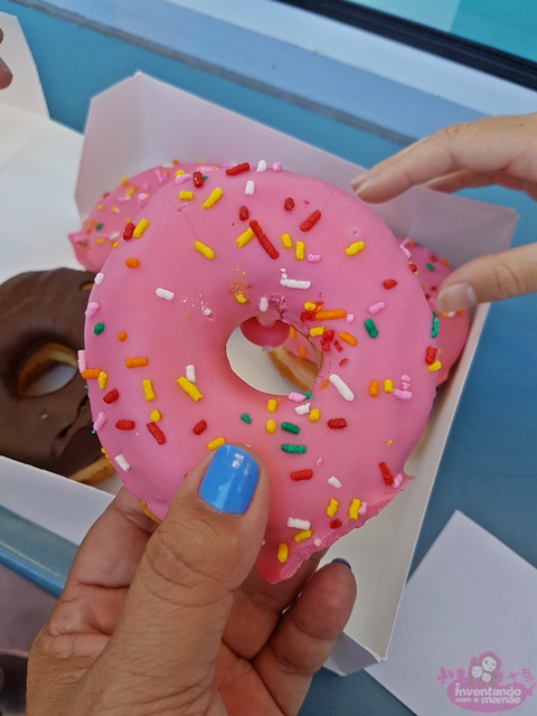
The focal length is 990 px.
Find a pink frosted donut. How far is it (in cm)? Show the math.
Location: (266, 283)
Edge pixels: (162, 189), (367, 518)
Size in pixels = √((367 − 162)² + (518 − 189)²) = 388 px
Physical size ≈ 9.3 cm
Distance from the camera = focal length × physical size / size in pixels = 990 × 9.3 / 388 = 23.7 cm
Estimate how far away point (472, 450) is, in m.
0.333
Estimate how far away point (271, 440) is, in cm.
23.0
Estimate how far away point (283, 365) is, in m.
0.346
